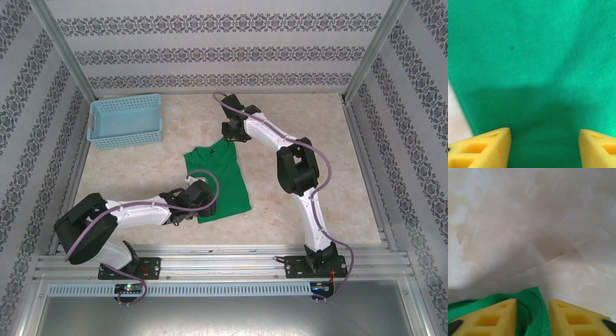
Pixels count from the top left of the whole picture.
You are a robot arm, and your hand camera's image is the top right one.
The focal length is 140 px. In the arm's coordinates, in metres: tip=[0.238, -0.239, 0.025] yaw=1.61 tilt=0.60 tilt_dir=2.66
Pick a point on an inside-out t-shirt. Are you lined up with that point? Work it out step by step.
Inside-out t-shirt: pixel (556, 52)
Where the gripper would land if lowered straight down: (541, 132)
Offset right in the picture ≈ 0.008 m
Offset up in the picture ≈ 0.058 m
Picture right, in the arm's axes = (cos(yaw), sin(yaw)) = (cos(1.61), sin(1.61)) = (-0.039, 0.999)
Picture up, in the arm's axes = (-sin(yaw), cos(yaw)) = (-0.999, -0.039)
Move = offset right × picture right + offset up × picture up = 0.008 × (-0.039, 0.999) + 0.058 × (-0.999, -0.039) = (-0.058, 0.006) m
New position = tip + move = (0.238, -0.239) + (-0.058, 0.006) = (0.180, -0.233) m
Length of the move = √((-0.058)² + 0.006²) = 0.058 m
Lined up (within 0.02 m)? 0.058 ≥ 0.02, so no
